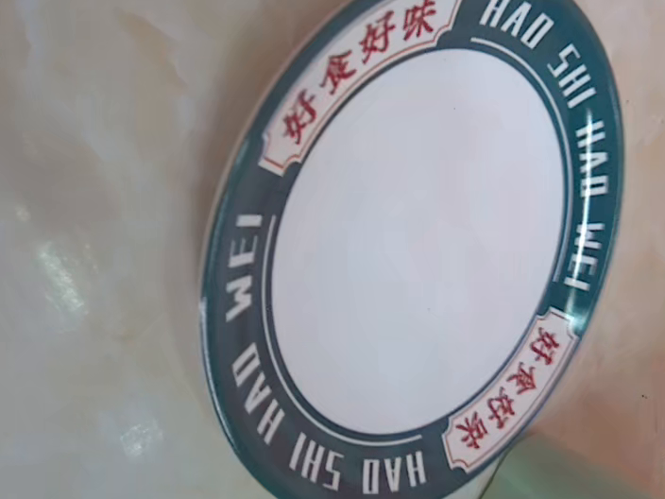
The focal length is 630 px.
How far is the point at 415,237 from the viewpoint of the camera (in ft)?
0.70

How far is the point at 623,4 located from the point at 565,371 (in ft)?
0.52

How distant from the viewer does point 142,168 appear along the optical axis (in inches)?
6.46

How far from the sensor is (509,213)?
23.3cm

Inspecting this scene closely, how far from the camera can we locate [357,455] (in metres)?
0.22

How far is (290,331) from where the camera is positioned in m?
0.19

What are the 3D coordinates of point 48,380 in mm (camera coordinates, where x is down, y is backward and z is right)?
(30, -166, -69)

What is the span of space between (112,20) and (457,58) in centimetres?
10.1

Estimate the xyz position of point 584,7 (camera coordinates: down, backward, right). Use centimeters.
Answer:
(-8.8, -23.6, 9.8)

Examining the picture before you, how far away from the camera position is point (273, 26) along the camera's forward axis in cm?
17.3

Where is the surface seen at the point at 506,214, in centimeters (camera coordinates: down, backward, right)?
(-1.3, -23.2, 6.6)

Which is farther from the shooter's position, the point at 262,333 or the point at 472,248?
the point at 472,248

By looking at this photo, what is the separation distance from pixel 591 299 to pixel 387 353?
4.24 inches

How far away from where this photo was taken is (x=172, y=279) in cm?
17.7

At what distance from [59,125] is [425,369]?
0.473 feet

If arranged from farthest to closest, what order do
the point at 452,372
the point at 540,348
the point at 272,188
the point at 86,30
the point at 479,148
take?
the point at 540,348 > the point at 452,372 > the point at 479,148 > the point at 272,188 > the point at 86,30

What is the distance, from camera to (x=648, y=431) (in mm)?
367

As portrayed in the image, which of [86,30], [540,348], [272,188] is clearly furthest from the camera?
[540,348]

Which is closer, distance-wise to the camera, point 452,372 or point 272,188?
point 272,188

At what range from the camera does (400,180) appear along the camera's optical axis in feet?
0.66

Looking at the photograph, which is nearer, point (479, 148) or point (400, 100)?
point (400, 100)

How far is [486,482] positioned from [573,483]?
39 mm

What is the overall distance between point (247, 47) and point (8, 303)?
3.23 inches
